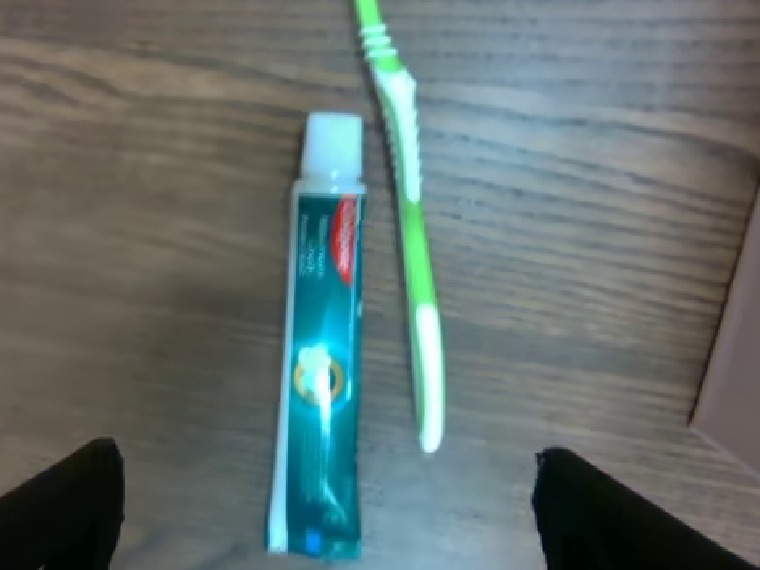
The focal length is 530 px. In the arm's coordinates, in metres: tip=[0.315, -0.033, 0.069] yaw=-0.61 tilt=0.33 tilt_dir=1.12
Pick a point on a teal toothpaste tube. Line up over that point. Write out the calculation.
Teal toothpaste tube: at (319, 334)
Spot straight below the gripper: (341, 368)
Offset right in the picture ≈ -0.007 m
Offset up in the picture ≈ 0.011 m
Picture right, in the arm's axes = (cos(yaw), sin(yaw)) = (cos(-0.61), sin(-0.61)) = (0.820, -0.573)
Picture up, in the arm's axes = (-sin(yaw), cos(yaw)) = (0.573, 0.820)
Move = offset right × picture right + offset up × picture up = -0.007 × (0.820, -0.573) + 0.011 × (0.573, 0.820) = (0.001, 0.013) m
New position = tip + move = (0.315, -0.033) + (0.001, 0.013) = (0.316, -0.020) m
Length of the move = √(0.001² + 0.013²) = 0.013 m
Lined up already (within 0.02 m)? 0.013 < 0.02, so yes
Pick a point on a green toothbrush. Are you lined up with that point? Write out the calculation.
Green toothbrush: at (405, 199)
Spot straight below the gripper: (341, 368)
Offset right in the picture ≈ 0.018 m
Offset up in the picture ≈ 0.049 m
Picture right, in the arm's axes = (cos(yaw), sin(yaw)) = (cos(-0.61), sin(-0.61)) = (0.820, -0.573)
Picture up, in the arm's axes = (-sin(yaw), cos(yaw)) = (0.573, 0.820)
Move = offset right × picture right + offset up × picture up = 0.018 × (0.820, -0.573) + 0.049 × (0.573, 0.820) = (0.043, 0.030) m
New position = tip + move = (0.315, -0.033) + (0.043, 0.030) = (0.358, -0.003) m
Length of the move = √(0.043² + 0.030²) = 0.052 m
Lined up (within 0.02 m)? 0.052 ≥ 0.02, so no
